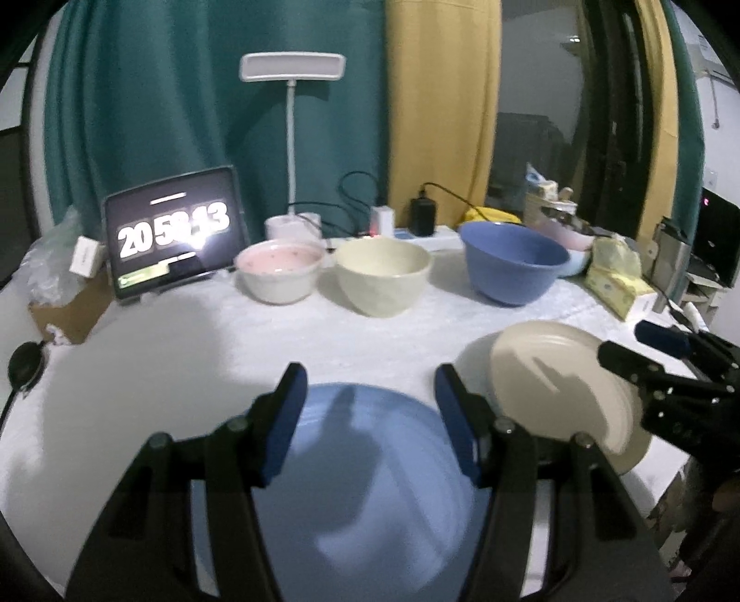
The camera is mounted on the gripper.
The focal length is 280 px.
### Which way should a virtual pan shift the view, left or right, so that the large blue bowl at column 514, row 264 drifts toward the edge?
left

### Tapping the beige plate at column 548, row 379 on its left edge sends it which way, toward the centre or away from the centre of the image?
away from the centre

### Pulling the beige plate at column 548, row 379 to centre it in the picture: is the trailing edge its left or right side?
right

